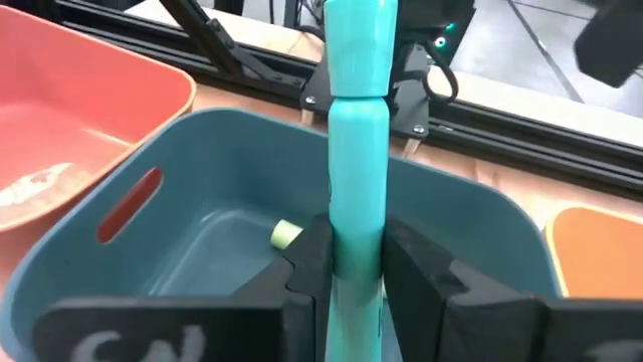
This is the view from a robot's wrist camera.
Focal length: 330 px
i need the depth for the spot at (177, 240)
(A) 20.2 centimetres
(B) 9.7 centimetres
Answer:
(A) 20.2 centimetres
Which of these two is further from the camera: the spot at (152, 125), the spot at (133, 18)?
(A) the spot at (133, 18)
(B) the spot at (152, 125)
Answer:
(A) the spot at (133, 18)
What's the z-distance of the spot at (627, 39) from the camera?
(A) 31.9 centimetres
(B) 18.5 centimetres
(C) 10.8 centimetres
Answer:
(C) 10.8 centimetres
